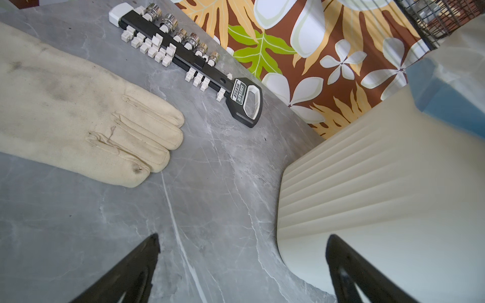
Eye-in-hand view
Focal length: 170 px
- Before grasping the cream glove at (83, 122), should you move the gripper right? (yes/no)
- no
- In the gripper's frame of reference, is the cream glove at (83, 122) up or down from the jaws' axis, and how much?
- 0.026 m up
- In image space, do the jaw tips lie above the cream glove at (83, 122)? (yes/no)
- no
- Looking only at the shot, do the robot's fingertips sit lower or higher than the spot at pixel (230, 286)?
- higher
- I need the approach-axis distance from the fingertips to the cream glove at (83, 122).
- roughly 0.127 m
